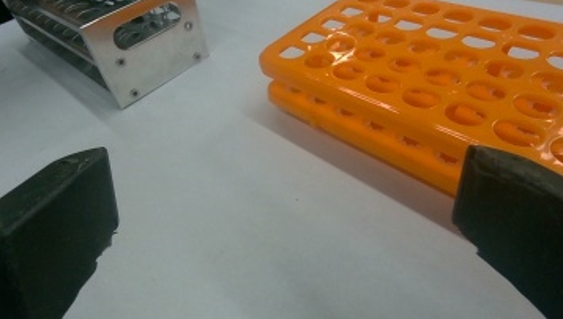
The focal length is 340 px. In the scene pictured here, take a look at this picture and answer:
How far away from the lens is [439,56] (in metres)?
0.205

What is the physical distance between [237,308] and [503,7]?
1.169ft

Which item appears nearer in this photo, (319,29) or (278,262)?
(278,262)

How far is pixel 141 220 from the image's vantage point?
0.673 feet

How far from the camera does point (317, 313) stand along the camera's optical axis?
159mm

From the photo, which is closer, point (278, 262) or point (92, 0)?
point (278, 262)

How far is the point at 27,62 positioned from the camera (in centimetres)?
36.8

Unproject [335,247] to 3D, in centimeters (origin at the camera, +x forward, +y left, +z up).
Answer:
(18.2, -2.8, -4.6)

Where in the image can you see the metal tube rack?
(115, 27)

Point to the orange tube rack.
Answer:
(469, 75)

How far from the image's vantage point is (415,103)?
18.4 centimetres

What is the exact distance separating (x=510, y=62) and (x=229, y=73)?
0.681 feet

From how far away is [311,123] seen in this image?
0.246m

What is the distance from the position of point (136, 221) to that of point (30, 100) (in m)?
0.210

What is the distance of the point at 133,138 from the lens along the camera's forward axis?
0.259 metres

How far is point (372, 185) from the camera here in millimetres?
207

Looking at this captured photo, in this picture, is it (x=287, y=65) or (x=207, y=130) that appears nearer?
(x=287, y=65)

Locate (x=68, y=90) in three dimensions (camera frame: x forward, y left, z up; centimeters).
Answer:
(31.8, 20.6, 6.6)

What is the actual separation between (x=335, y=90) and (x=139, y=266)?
147 millimetres
